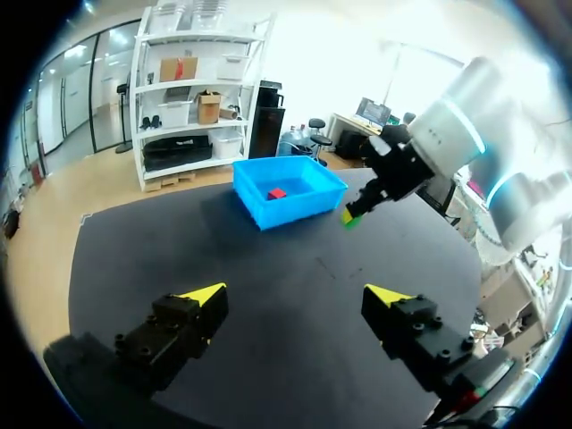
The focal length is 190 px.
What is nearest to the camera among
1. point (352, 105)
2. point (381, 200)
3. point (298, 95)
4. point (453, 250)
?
point (381, 200)

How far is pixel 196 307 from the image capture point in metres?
0.068

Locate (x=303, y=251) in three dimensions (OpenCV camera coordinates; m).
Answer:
(0.016, 0.061, 0.344)

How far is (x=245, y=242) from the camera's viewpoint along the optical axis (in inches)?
12.99

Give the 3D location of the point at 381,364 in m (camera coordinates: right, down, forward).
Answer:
(0.131, 0.220, 0.198)

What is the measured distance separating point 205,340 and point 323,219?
1.255 feet

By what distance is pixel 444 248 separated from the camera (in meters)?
0.471

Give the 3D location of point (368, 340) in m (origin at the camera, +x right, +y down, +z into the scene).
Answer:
(0.115, 0.188, 0.230)

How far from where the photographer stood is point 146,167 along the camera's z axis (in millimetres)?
1289

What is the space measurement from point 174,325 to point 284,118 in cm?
250.5

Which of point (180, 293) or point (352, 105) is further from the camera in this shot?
point (352, 105)

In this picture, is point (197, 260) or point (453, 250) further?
point (453, 250)

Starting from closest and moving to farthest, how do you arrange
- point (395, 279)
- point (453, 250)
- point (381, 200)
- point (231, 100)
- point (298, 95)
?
point (381, 200), point (395, 279), point (453, 250), point (231, 100), point (298, 95)

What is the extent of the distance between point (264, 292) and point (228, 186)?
29.1cm

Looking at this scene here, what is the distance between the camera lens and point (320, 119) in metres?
2.436

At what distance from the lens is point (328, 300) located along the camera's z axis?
27.5 centimetres

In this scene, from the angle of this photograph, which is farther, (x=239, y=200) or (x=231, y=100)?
(x=231, y=100)

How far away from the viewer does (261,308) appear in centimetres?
24.5

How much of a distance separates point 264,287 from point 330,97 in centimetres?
283.4

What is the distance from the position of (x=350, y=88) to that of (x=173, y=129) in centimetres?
257.7

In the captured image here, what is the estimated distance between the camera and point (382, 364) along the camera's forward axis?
0.198m

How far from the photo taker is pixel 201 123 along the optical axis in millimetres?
1317

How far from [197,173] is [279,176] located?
1.577 metres
